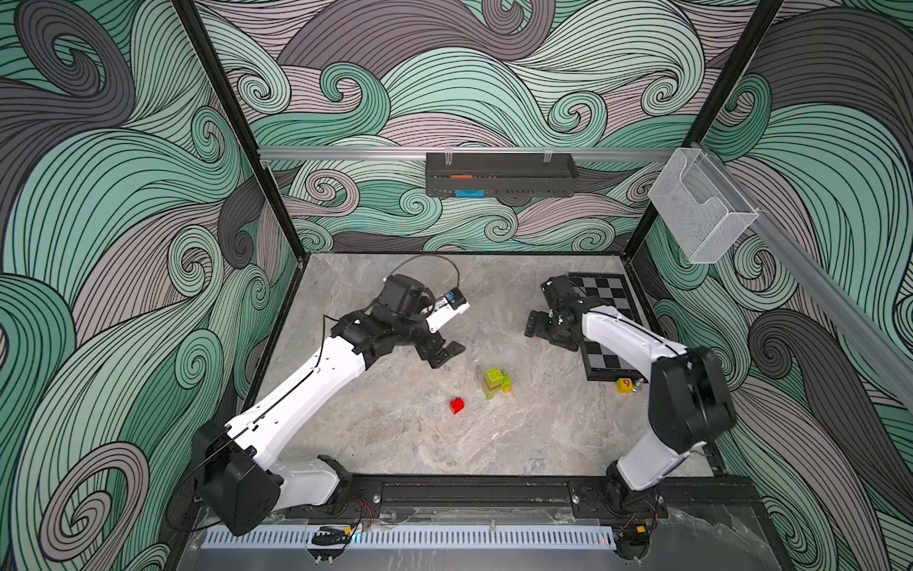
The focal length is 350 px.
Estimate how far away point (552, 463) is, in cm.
80.0
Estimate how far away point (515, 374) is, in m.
0.94
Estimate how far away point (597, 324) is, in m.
0.62
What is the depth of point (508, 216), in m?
1.18
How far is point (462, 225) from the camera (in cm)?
119.4
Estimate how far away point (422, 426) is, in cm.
85.5
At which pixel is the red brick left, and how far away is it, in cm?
(457, 405), 86.5 cm
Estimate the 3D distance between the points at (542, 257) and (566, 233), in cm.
11.5
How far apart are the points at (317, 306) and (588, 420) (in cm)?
84.4
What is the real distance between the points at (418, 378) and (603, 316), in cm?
52.0
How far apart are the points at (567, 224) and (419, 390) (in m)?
0.74
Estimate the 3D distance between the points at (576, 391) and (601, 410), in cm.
7.2
